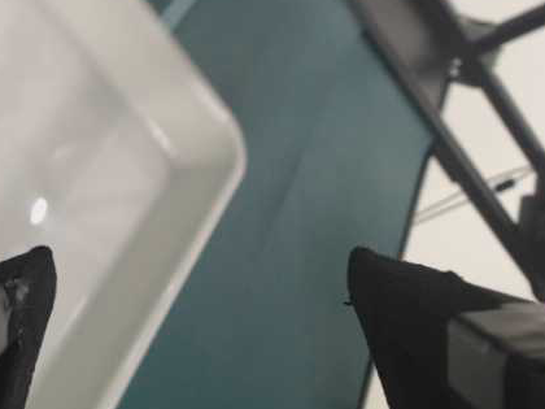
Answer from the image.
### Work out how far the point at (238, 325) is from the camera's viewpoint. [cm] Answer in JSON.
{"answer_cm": 52.3}

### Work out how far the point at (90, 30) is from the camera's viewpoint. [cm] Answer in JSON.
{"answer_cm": 47.6}

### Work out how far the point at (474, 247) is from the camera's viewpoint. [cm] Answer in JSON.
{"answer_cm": 88.9}

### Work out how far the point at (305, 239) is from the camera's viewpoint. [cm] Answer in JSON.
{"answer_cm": 60.3}

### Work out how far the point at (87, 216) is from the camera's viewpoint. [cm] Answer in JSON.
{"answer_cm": 45.2}

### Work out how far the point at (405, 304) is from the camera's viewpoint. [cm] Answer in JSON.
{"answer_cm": 13.7}

